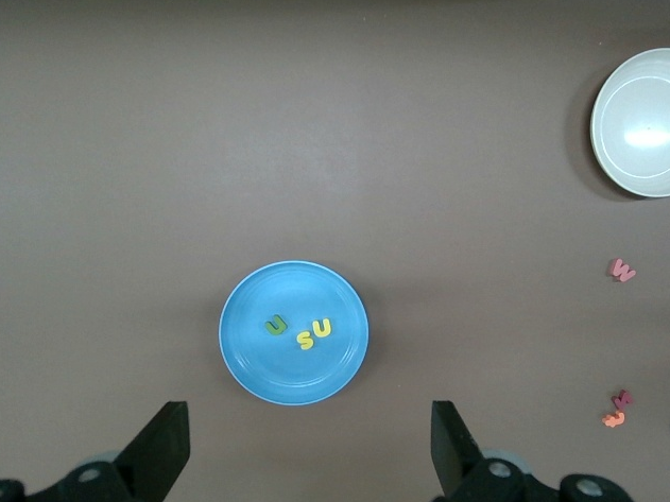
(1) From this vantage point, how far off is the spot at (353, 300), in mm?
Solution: ~554 mm
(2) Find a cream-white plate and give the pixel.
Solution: (611, 154)
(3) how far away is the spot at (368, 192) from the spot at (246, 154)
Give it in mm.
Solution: ~170 mm
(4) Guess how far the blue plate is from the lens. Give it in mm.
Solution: ~572 mm
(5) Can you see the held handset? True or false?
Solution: false
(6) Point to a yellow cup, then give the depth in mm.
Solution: yellow cup not found
